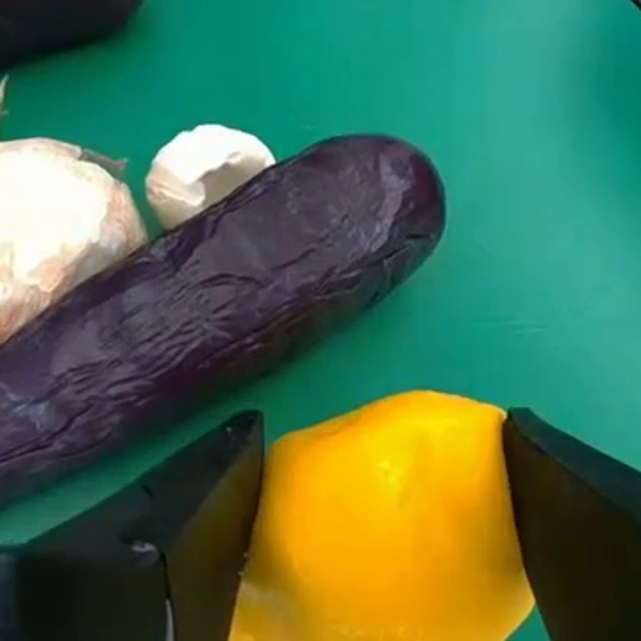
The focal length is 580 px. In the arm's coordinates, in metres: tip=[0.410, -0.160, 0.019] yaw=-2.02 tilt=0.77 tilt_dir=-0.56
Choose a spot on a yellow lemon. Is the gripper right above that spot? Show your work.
Yellow lemon: pixel (379, 509)
Where the gripper would land: (385, 427)
Offset right in the picture: about -0.003 m
Offset up in the picture: about -0.016 m
Picture right, in the arm's axes = (cos(yaw), sin(yaw)) = (cos(-2.02), sin(-2.02)) = (-0.434, -0.901)
Picture up, in the arm's axes = (-sin(yaw), cos(yaw)) = (0.901, -0.434)
Move = offset right * picture right + offset up * picture up = -0.003 * (-0.434, -0.901) + (-0.016) * (0.901, -0.434) = (-0.013, 0.010) m
New position = tip + move = (0.410, -0.160) + (-0.013, 0.010) = (0.397, -0.150) m
Distance to move = sqrt((-0.013)^2 + 0.010^2) = 0.016 m
Lined up (within 0.02 m)? 0.016 < 0.02, so yes
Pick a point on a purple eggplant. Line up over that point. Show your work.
Purple eggplant: pixel (141, 331)
Where the gripper would land: (385, 427)
Offset right in the picture: about -0.048 m
Offset up in the picture: about 0.019 m
Picture right, in the arm's axes = (cos(yaw), sin(yaw)) = (cos(-2.02), sin(-2.02)) = (-0.434, -0.901)
Picture up, in the arm's axes = (-sin(yaw), cos(yaw)) = (0.901, -0.434)
Move = offset right * picture right + offset up * picture up = -0.048 * (-0.434, -0.901) + 0.019 * (0.901, -0.434) = (0.038, 0.035) m
New position = tip + move = (0.410, -0.160) + (0.038, 0.035) = (0.448, -0.125) m
Distance to move = sqrt(0.038^2 + 0.035^2) = 0.052 m
Lined up before moving (within 0.02 m)? 0.052 >= 0.02, so no
